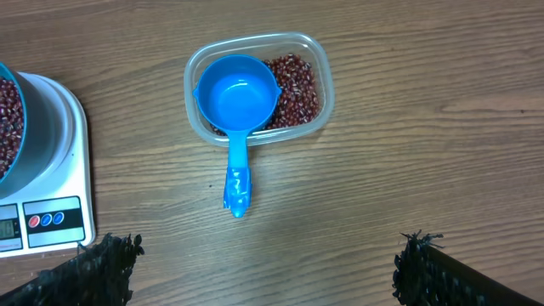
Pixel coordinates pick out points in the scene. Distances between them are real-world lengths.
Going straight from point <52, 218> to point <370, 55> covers 45.8 cm.
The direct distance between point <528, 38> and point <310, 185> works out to 37.4 cm.
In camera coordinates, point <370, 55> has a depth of 38.1 cm.
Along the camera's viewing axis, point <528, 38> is 38.7 cm out.
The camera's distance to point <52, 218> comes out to 32.9 cm.
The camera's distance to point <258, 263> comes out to 34.6 cm.
